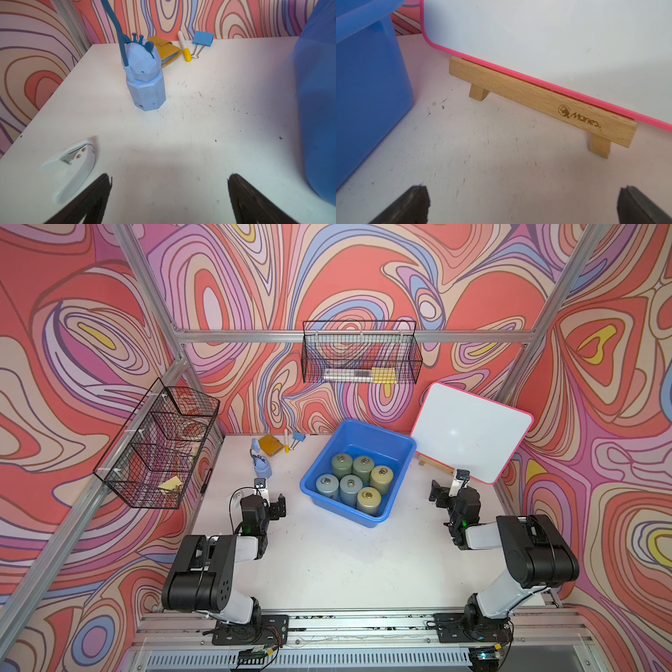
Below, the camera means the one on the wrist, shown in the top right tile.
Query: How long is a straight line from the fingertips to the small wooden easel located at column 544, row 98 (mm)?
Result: Around 97 mm, I'd say.
